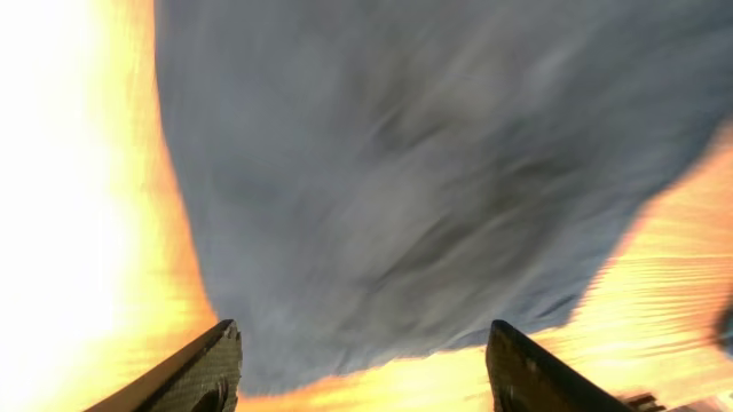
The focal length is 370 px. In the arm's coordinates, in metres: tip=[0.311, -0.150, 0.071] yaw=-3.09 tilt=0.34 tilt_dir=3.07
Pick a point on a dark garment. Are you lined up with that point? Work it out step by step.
Dark garment: at (426, 144)
Where the gripper would land: (303, 198)
Offset right in the picture ≈ 0.058 m
Offset up in the picture ≈ 0.019 m
Picture right, in the arm's axes = (cos(yaw), sin(yaw)) = (cos(-3.09), sin(-3.09)) = (-0.999, -0.052)
Picture up, in the arm's axes = (-sin(yaw), cos(yaw)) = (0.052, -0.999)
Move = offset right × picture right + offset up × picture up = 0.058 × (-0.999, -0.052) + 0.019 × (0.052, -0.999) = (-0.057, -0.022) m
Goal = tip + move = (0.311, -0.150) + (-0.057, -0.022) = (0.254, -0.172) m
Distance to move = √((-0.057)² + (-0.022)²) = 0.061 m
Lined up (within 0.02 m)? 0.061 ≥ 0.02, so no
